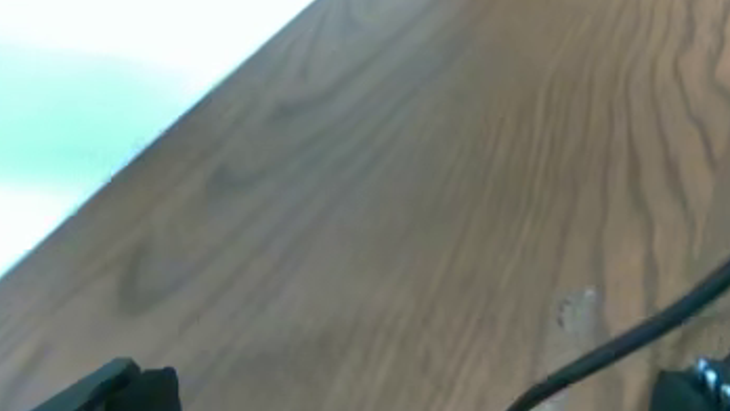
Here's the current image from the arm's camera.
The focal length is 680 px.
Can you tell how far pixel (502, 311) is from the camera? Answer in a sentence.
Pixel (502, 311) has a depth from the camera of 0.331 metres.
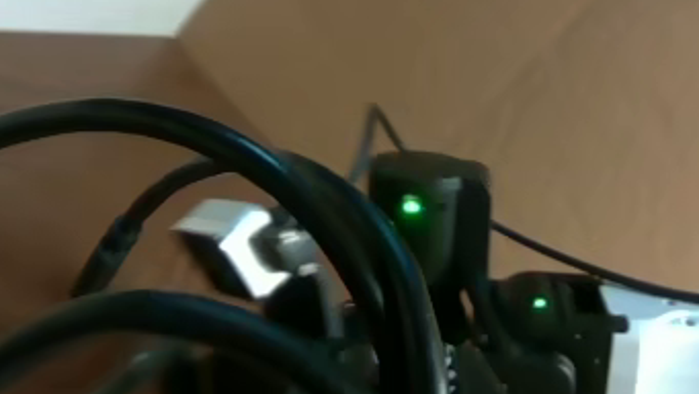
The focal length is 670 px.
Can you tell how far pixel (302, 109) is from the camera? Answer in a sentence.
Pixel (302, 109) has a depth from the camera of 1.008 metres.
